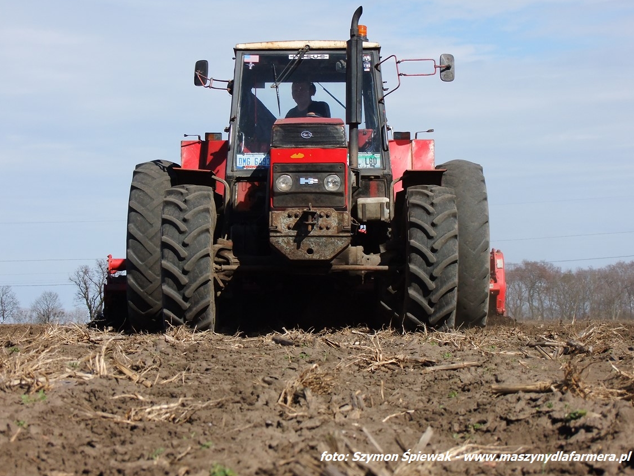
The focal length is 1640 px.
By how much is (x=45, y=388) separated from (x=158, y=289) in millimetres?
5552

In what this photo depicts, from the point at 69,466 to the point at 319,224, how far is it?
6.84m

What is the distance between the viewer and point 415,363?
11.2 meters

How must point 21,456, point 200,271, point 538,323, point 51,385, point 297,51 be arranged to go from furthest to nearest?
point 538,323, point 297,51, point 200,271, point 51,385, point 21,456

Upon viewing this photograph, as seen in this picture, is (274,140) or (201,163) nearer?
(274,140)

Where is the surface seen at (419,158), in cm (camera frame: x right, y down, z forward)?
(108, -84, 1737)

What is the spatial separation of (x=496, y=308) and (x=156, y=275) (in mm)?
7637

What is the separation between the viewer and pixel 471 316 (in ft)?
49.0

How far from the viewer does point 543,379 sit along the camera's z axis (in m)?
9.65

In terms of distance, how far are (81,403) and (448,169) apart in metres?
7.86

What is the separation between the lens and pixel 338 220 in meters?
13.8

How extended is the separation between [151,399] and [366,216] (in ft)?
21.1

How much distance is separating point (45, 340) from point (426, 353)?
11.1 feet

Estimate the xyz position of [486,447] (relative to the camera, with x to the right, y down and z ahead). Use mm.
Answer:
(784, 964, 7582)

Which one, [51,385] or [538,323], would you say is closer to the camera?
[51,385]

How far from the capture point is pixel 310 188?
14147 mm

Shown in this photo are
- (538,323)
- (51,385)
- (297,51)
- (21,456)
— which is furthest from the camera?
(538,323)

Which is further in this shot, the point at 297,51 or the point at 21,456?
the point at 297,51

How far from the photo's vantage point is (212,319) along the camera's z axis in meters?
14.0

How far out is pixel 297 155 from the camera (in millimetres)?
14326

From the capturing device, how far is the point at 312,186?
14.2 m

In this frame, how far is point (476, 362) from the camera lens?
432 inches

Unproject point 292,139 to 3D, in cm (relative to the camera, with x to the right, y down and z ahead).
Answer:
(-22, -88, 1465)
